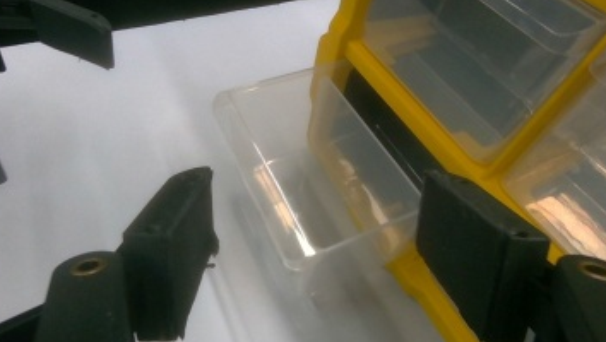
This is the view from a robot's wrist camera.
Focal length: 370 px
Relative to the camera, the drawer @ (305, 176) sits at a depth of 316mm.
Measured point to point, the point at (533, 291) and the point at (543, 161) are 116mm apart.
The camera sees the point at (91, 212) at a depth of 275mm.
